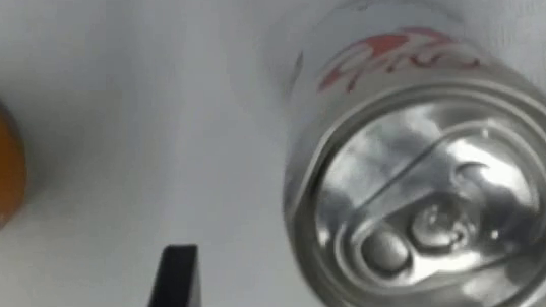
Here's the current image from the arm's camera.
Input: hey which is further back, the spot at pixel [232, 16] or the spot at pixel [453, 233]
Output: The spot at pixel [232, 16].
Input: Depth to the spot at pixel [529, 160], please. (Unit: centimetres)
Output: 13.0 centimetres.
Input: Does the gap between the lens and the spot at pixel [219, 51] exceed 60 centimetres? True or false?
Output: False.
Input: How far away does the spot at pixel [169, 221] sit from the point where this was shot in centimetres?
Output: 25.0 centimetres.
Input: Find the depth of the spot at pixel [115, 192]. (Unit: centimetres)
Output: 24.8 centimetres.
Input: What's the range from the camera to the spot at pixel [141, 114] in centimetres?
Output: 23.8 centimetres.
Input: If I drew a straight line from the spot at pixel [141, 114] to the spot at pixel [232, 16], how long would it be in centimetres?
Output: 4.3 centimetres.
